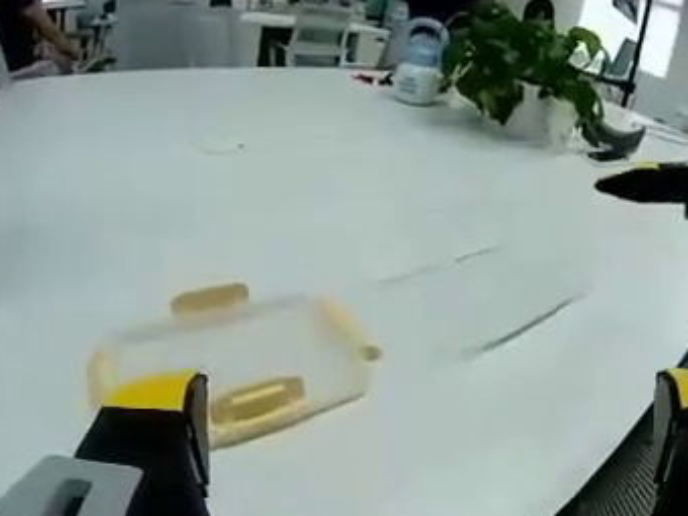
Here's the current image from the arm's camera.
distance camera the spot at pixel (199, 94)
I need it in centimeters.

About 84.0 centimetres

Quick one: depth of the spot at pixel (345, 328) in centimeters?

About 32.8 centimetres

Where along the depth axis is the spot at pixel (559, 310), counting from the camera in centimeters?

About 36.2 centimetres

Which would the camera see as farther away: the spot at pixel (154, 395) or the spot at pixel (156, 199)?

The spot at pixel (156, 199)

